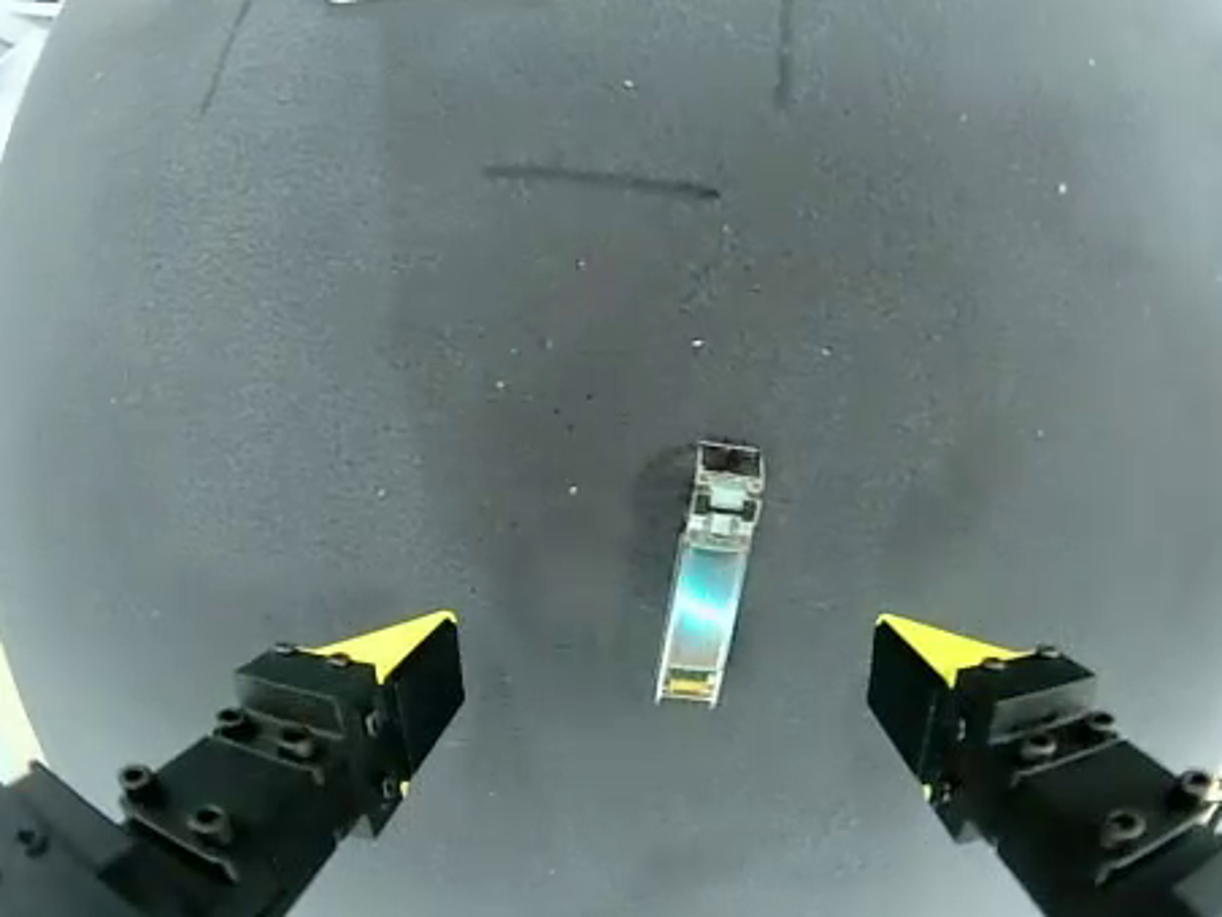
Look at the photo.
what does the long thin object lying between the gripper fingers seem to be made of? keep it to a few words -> shiny metal, mostly
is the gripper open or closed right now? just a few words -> it's open
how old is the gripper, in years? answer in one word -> unknown
Can you estimate how wide the small silvery metal optical module at [709, 569] actually is (mm)? -> Approximately 15 mm
